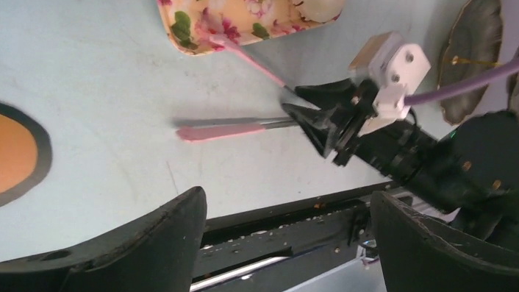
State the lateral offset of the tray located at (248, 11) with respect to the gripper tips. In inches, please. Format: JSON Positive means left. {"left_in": 1.5}
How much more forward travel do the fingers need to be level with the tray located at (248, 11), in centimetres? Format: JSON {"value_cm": 22.6}
